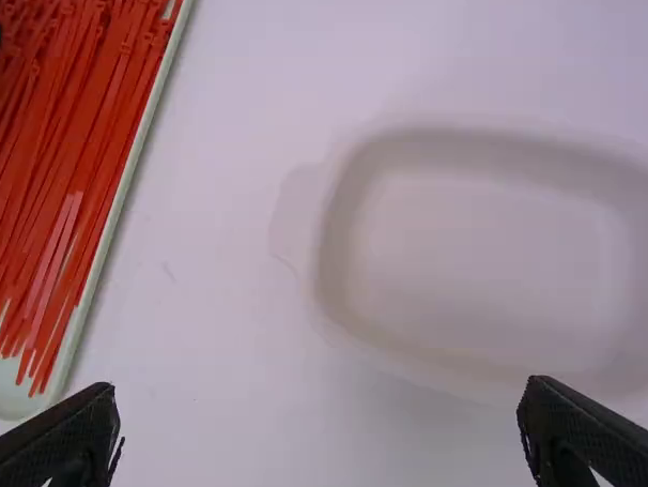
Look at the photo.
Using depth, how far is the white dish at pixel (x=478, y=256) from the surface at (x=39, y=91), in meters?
about 0.36 m
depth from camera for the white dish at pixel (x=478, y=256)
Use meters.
about 0.25 m
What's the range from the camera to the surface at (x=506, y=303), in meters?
about 0.25 m
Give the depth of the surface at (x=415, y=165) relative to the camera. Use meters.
about 0.27 m
